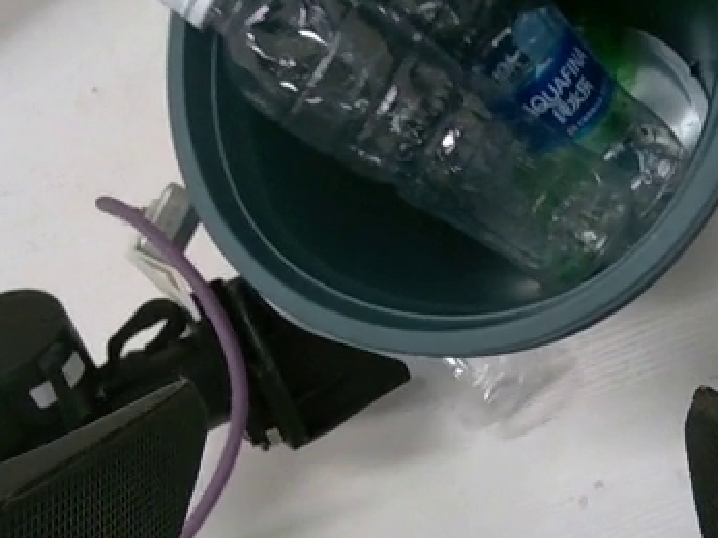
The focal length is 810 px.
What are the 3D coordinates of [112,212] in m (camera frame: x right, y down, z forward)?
(-0.140, -0.032, 0.493)

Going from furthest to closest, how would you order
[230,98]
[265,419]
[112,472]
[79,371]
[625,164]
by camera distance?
[265,419] → [79,371] → [625,164] → [230,98] → [112,472]

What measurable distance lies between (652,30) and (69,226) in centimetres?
48.1

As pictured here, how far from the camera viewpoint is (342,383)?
0.478m

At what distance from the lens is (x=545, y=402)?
1.669ft

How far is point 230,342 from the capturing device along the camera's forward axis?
45.1cm

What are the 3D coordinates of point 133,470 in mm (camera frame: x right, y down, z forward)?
(-33, 30, 126)

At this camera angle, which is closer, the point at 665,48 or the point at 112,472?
the point at 112,472

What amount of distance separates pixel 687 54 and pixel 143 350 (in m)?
0.352

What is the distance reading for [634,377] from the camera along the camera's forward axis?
48.3cm

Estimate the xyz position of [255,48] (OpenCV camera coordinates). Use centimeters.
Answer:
(-3.7, -8.1, 31.0)

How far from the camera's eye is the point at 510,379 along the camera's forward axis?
0.521 metres

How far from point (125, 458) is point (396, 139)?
21.9 centimetres

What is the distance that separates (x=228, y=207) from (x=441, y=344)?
0.350ft

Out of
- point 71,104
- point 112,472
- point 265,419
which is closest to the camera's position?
point 112,472

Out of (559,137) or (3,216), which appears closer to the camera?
(559,137)

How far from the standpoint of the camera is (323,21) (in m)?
0.305

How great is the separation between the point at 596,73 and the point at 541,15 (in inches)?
1.50

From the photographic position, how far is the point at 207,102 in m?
0.343

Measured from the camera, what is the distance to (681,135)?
446 mm

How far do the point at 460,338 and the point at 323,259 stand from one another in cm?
8.6

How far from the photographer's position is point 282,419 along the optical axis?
455 mm
